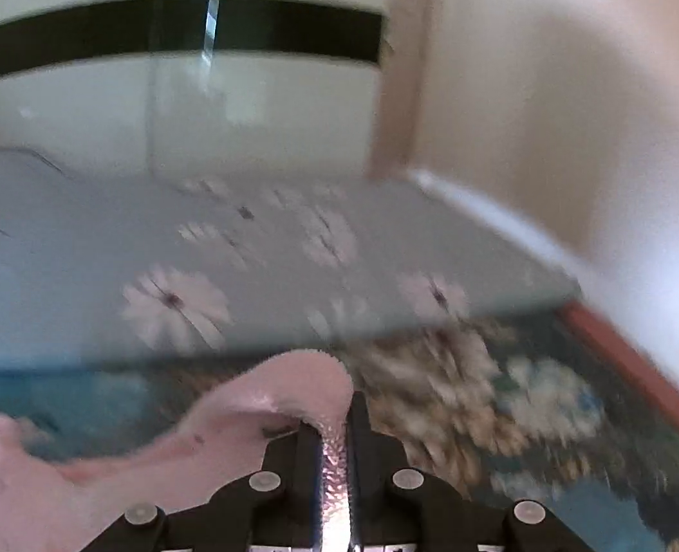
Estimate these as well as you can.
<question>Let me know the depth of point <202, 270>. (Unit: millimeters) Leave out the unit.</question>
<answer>709</answer>
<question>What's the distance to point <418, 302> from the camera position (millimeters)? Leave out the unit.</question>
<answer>682</answer>
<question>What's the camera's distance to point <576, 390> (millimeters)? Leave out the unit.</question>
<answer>558</answer>
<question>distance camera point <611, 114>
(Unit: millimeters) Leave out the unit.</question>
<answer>1535</answer>
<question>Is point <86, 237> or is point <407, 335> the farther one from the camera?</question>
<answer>point <86, 237></answer>
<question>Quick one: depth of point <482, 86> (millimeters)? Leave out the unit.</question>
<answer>2488</answer>
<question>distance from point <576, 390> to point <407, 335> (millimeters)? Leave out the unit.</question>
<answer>317</answer>
